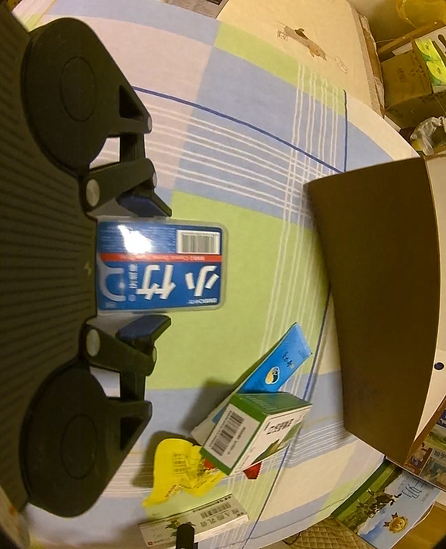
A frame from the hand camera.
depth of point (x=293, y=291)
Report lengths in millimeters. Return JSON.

{"estimate_mm": 222}

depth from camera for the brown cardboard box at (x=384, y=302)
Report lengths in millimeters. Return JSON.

{"estimate_mm": 180}

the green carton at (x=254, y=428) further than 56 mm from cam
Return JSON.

{"estimate": true}

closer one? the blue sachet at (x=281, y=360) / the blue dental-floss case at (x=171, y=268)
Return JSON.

{"estimate": "blue dental-floss case"}

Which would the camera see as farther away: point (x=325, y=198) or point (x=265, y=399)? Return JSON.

{"estimate": "point (x=325, y=198)"}

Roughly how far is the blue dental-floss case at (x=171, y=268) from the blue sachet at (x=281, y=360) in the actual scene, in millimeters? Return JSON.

{"estimate_mm": 145}

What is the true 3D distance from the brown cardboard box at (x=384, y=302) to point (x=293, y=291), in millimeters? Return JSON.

{"estimate_mm": 82}

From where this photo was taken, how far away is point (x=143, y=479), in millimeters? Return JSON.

{"estimate_mm": 171}

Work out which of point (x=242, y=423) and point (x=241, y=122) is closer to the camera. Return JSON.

{"estimate": "point (x=242, y=423)"}

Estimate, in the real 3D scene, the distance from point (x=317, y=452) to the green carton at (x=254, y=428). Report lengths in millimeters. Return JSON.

{"estimate_mm": 235}

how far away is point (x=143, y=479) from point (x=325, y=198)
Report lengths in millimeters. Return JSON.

{"estimate_mm": 310}

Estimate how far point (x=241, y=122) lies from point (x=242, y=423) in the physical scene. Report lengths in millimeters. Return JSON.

{"estimate_mm": 223}

